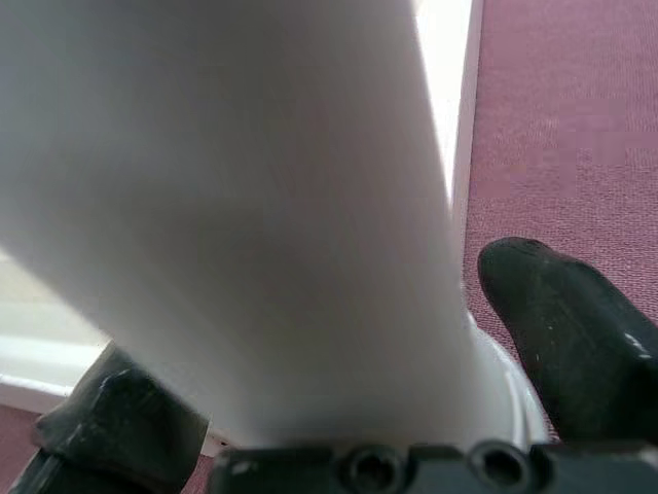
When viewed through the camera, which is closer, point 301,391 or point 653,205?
point 301,391

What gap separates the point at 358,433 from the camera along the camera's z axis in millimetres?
66

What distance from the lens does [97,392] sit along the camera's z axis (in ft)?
0.211

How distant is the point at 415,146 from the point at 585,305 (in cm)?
4.3

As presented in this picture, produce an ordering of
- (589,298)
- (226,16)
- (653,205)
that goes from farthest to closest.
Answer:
(653,205), (589,298), (226,16)

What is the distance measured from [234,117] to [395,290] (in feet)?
0.109

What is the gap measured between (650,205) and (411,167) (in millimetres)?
167

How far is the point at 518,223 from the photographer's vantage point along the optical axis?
0.199m

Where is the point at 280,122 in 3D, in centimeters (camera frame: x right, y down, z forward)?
(-0.6, -1.4, 5.0)

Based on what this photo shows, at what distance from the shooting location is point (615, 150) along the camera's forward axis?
210 mm

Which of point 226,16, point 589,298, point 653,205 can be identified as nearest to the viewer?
point 226,16

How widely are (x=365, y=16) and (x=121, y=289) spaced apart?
0.060 metres

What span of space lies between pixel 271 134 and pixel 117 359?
0.141 ft

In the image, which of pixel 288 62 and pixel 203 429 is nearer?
pixel 288 62

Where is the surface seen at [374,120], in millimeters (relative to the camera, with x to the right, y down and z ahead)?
(7, -20, 68)

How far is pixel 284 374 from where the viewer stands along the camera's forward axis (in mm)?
60

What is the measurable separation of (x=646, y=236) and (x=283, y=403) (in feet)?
0.610

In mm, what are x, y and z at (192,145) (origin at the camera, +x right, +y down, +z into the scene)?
(-15, -11, 47)

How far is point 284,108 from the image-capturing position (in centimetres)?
5.1

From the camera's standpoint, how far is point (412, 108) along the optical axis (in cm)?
9.2

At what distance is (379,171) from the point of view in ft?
0.214

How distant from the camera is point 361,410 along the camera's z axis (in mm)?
65

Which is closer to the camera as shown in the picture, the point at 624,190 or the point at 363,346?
the point at 363,346
